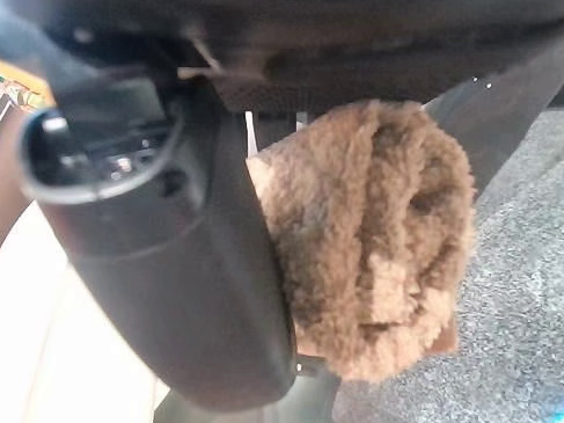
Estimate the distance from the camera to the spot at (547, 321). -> 381 mm.
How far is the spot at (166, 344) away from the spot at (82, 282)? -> About 20 mm apart.
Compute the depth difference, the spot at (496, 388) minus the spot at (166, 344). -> It's 313 mm farther away.
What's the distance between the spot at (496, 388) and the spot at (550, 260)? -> Around 163 mm, point to point.
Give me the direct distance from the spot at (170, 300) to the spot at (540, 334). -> Looks like 458 mm.
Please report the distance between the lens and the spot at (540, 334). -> 380 mm from the camera.
